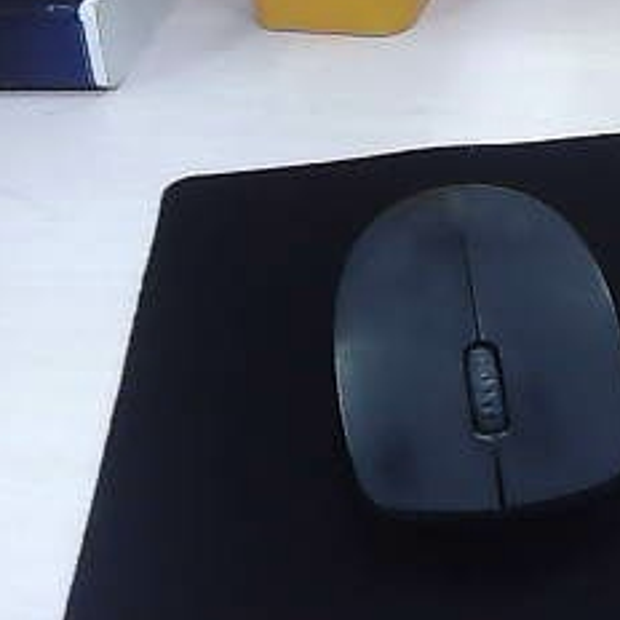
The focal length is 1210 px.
Input: Looking at this photo, what's the depth of the black mouse? Tell me briefly.
Output: Depth: 10.0 in.
Input: For a two-finger grasp, how wide is the black mouse? Tell me briefly.
Output: Something like 2.4 in.
